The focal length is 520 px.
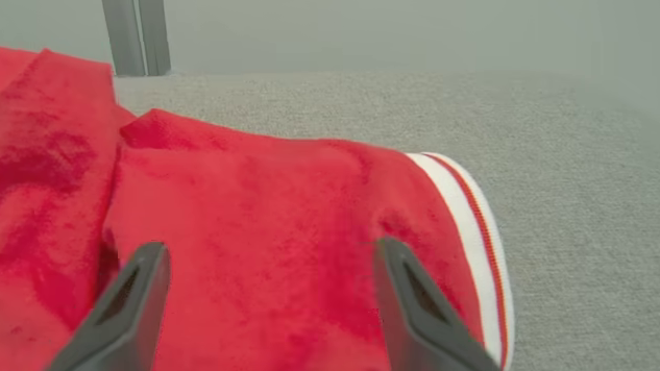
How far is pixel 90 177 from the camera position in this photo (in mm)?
173

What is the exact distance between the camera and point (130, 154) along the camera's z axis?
191 millimetres

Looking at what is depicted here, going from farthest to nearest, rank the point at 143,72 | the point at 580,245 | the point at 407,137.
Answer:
the point at 143,72, the point at 407,137, the point at 580,245

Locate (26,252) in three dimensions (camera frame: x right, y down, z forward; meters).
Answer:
(-0.102, 0.023, 0.161)

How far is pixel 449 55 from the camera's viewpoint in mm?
738

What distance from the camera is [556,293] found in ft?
0.752

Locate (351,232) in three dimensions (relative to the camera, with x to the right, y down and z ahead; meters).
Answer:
(0.007, 0.016, 0.169)

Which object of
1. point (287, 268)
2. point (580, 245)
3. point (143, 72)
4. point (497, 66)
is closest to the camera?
point (287, 268)

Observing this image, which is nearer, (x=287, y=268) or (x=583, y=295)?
(x=287, y=268)

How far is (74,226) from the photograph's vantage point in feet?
0.543

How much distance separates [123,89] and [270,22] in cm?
34.8

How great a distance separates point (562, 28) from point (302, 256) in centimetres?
69.6

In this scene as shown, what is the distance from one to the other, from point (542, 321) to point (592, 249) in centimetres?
6.1

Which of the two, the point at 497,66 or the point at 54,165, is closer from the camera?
the point at 54,165

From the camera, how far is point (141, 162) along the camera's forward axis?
188 mm

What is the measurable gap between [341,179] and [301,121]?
0.484ft

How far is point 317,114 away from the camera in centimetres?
33.6

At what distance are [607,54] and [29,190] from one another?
2.607 ft

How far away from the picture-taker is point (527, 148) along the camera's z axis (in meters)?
0.330

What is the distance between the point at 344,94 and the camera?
14.51 inches

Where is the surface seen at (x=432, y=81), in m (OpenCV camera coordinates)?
(0.075, -0.077, 0.406)

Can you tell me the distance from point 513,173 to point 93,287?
0.758ft

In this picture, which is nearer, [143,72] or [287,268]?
[287,268]
